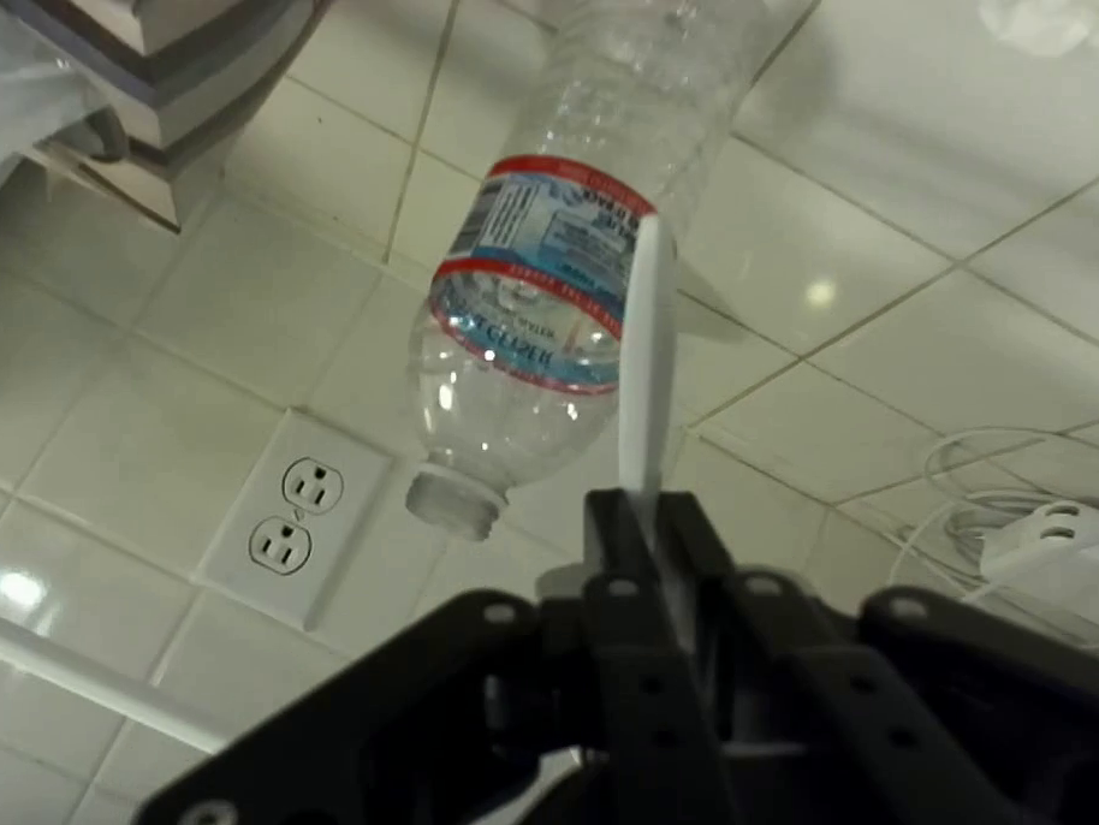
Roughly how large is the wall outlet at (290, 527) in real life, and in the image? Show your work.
Real size ~ 11.0 cm
Edges: (250, 605), (340, 432)
Apparent size = sqrt((340 - 250)**2 + (605 - 432)**2) = 195 px
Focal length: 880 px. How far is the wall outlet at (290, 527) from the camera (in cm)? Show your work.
Depth = focal length * real size / apparent size = 880 * 11.0 / 195 = 49.6 cm
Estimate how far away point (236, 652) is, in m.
0.479
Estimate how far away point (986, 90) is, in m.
0.279
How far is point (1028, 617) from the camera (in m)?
0.595
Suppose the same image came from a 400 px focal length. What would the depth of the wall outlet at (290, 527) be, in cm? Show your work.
Depth = focal length * real size / apparent size = 400 * 11.0 / 195 = 22.6 cm
